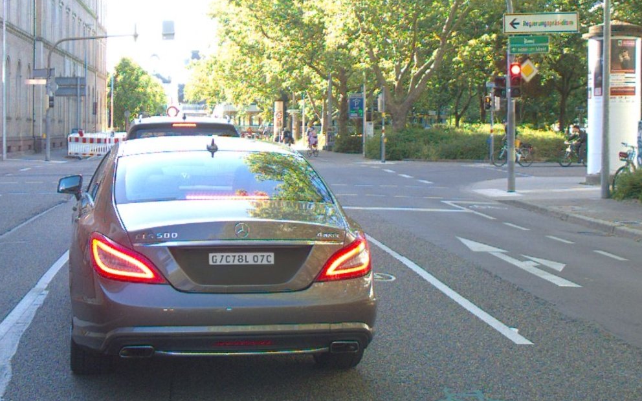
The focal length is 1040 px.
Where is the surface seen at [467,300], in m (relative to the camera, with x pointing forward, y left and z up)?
(9.75, -1.32, -0.86)

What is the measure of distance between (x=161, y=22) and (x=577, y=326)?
1586 inches

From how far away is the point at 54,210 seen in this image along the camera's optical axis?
19318 mm

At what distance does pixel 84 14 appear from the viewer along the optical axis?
2933 inches

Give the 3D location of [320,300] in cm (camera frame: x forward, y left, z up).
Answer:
(571, 1, -51)

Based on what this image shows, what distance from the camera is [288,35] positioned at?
6820 centimetres

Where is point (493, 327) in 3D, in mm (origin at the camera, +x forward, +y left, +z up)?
(8417, -1335, -937)

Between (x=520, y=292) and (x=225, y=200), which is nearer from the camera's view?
(x=225, y=200)

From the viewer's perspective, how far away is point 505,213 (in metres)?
20.7

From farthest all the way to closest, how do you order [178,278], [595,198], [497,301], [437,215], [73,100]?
[73,100], [595,198], [437,215], [497,301], [178,278]

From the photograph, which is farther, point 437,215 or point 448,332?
point 437,215

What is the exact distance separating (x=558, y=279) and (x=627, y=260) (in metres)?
2.39

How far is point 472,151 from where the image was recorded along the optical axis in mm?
49214

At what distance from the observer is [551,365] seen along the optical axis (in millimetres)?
7142

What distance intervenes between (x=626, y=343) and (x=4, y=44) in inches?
1538

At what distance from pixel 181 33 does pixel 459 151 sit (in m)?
13.9

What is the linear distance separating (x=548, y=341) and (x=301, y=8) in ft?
197

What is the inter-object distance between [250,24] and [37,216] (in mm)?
54547

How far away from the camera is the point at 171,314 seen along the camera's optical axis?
555 centimetres

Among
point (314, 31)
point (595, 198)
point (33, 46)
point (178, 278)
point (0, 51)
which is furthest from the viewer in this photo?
point (314, 31)

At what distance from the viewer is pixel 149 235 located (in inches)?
222

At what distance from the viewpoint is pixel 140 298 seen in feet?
18.4

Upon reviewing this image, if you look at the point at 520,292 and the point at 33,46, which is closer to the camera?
the point at 520,292
